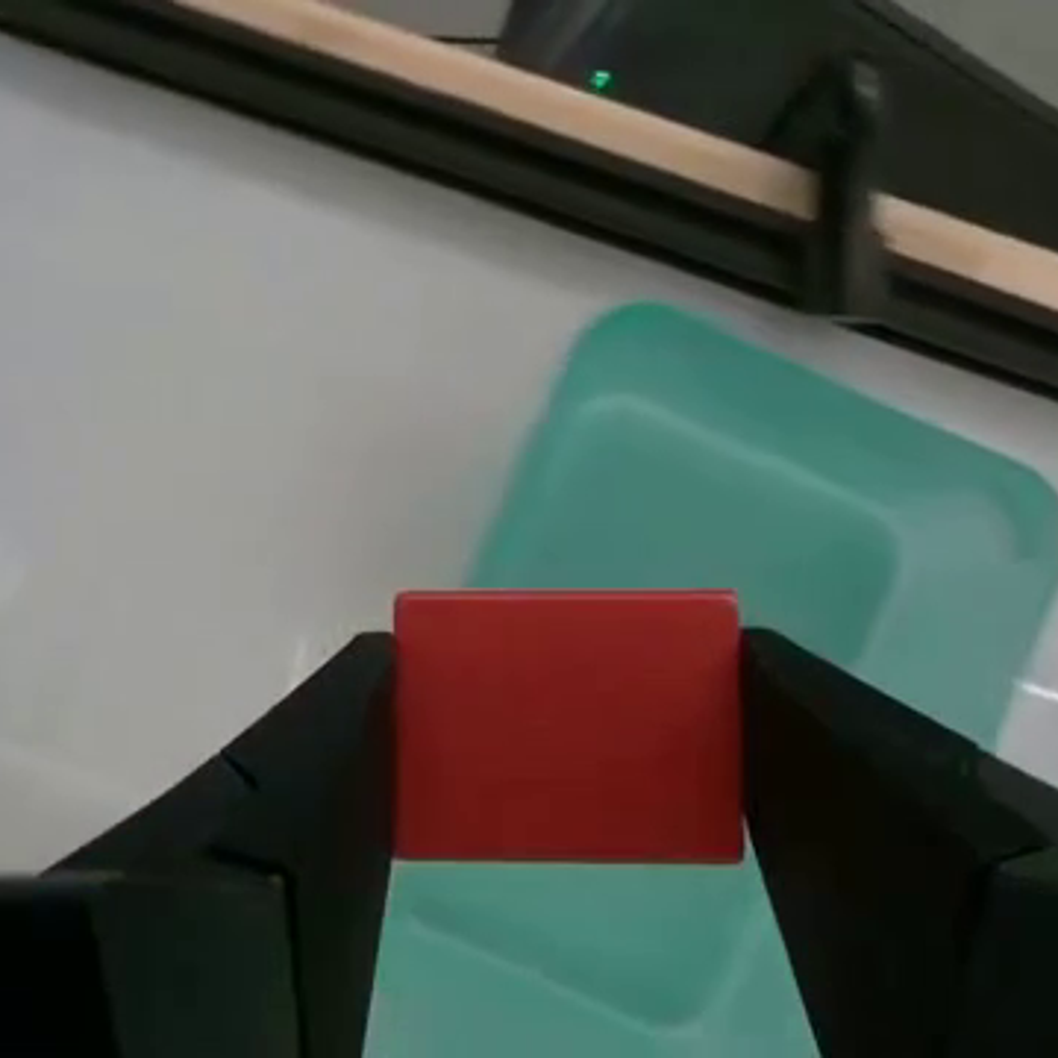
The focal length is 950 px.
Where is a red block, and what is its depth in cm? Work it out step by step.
Pixel: (571, 762)
Opposite edges: (568, 595), (568, 859)
Size in pixels = 859 - 595 = 264 px
Physical size: about 2.9 cm
Depth = focal length * physical size / size in pixels = 950 * 2.9 / 264 = 10.4 cm
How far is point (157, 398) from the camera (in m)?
0.299
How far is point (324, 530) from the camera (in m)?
0.297
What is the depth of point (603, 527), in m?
0.298
